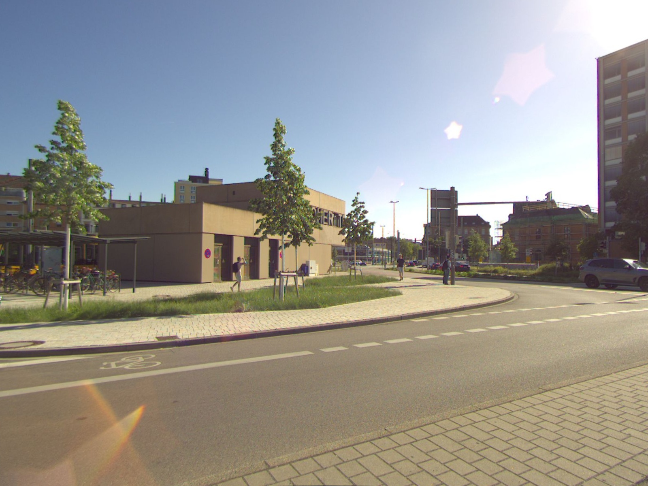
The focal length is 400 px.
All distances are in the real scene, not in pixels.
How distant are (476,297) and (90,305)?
40.1 feet

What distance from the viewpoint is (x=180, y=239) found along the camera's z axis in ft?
78.3

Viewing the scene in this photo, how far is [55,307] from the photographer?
424 inches

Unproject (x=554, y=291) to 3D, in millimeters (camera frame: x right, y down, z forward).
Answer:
(10280, 2097, 17679)

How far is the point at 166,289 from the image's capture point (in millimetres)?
18926

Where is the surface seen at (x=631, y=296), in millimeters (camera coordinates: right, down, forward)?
(11953, 1989, 15375)

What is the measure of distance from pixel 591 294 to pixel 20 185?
2025 cm

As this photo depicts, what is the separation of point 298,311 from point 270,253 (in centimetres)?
2076

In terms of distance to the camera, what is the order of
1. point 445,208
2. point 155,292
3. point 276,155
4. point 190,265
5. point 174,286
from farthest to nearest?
point 445,208 > point 190,265 > point 174,286 > point 155,292 > point 276,155

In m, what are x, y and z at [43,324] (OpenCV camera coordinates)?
(-6.28, 1.74, 8.99)

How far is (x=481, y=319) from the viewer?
9352 millimetres

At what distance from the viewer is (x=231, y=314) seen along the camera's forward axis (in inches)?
392

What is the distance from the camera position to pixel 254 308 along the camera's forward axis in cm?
1162

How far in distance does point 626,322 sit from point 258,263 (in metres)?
22.9

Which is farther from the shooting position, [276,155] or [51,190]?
[276,155]

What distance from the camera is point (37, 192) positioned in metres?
10.4

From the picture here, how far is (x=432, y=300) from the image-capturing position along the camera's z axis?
1307 centimetres

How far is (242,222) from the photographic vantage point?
26820mm

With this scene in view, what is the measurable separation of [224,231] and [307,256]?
11.1m

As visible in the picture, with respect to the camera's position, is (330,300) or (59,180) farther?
(330,300)

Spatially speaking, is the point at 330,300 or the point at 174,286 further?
the point at 174,286

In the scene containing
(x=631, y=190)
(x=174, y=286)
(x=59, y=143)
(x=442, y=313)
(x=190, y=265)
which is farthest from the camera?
(x=631, y=190)

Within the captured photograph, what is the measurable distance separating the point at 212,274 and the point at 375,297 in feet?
43.7
